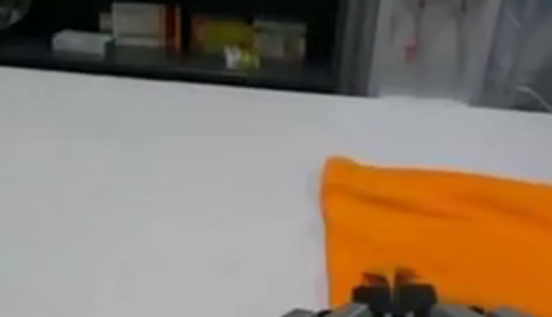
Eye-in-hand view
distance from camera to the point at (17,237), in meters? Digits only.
0.4
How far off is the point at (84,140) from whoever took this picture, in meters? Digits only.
0.5
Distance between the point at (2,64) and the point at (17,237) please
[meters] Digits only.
1.3
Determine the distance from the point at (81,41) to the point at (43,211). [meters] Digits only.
1.3
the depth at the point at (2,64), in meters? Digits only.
1.6
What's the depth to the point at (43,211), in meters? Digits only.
0.4
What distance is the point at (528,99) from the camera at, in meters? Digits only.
1.6
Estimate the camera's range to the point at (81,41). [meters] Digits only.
1.6
